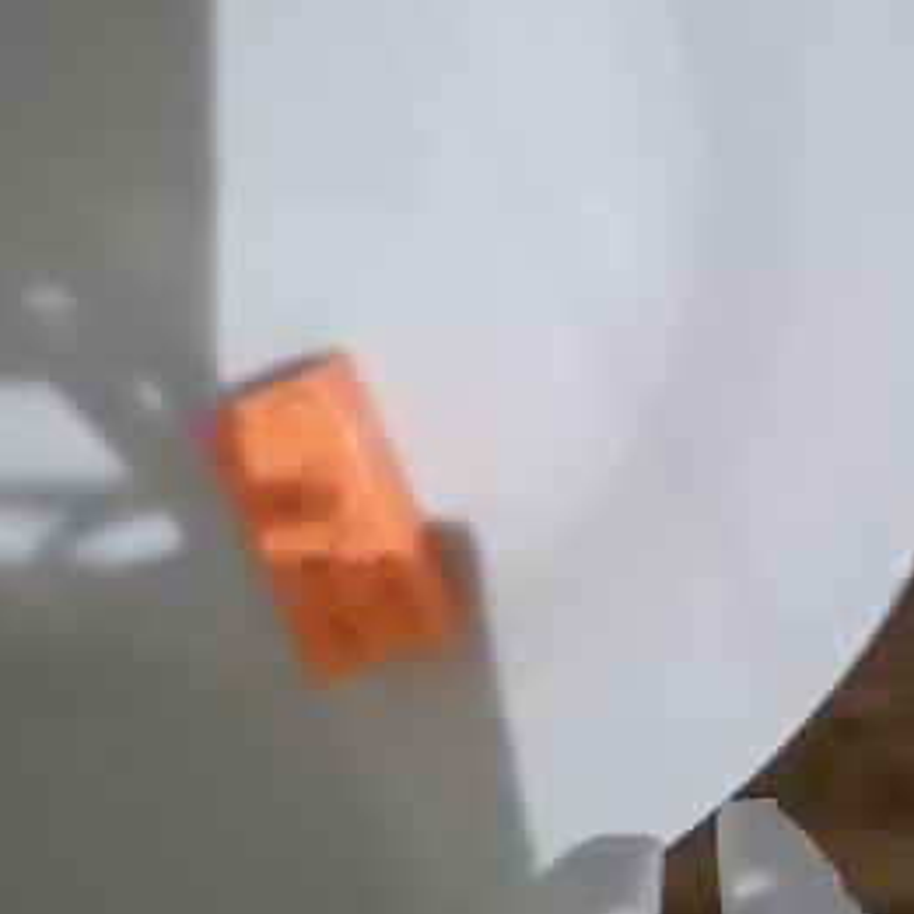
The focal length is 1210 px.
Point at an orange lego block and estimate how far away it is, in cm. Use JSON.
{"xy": [302, 457], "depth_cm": 14.3}
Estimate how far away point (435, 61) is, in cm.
14.3
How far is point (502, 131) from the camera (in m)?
0.14
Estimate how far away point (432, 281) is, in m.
0.15
